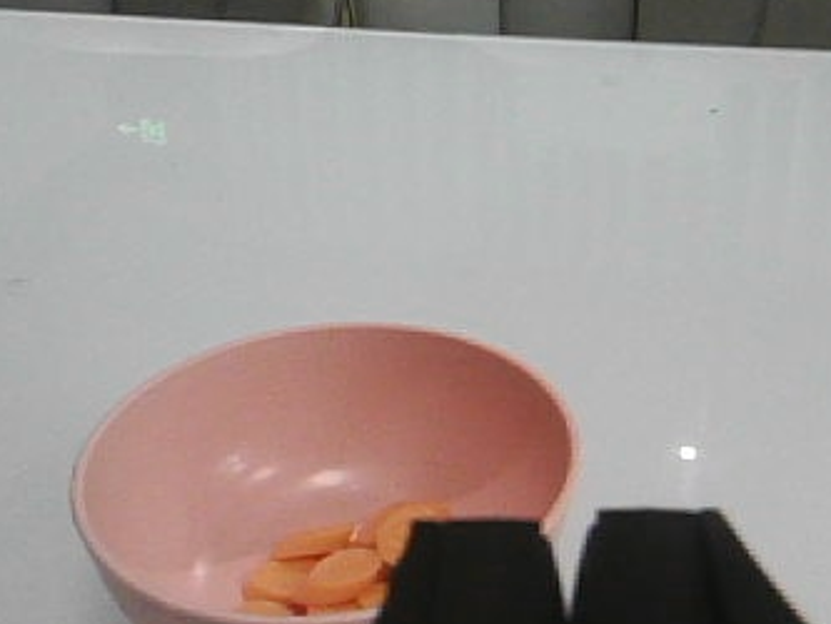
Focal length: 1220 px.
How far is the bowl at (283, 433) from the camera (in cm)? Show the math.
Actual size ≈ 13.3 cm
Edges: (129, 618), (495, 350)
Size in pixels = √((495 - 129)² + (618 - 350)²) = 454 px
Distance from the camera = focal length × actual size / size in pixels = 1220 × 13.3 / 454 = 35.7 cm
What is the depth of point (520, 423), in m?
0.372
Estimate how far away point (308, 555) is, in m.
0.365
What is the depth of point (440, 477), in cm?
39.0
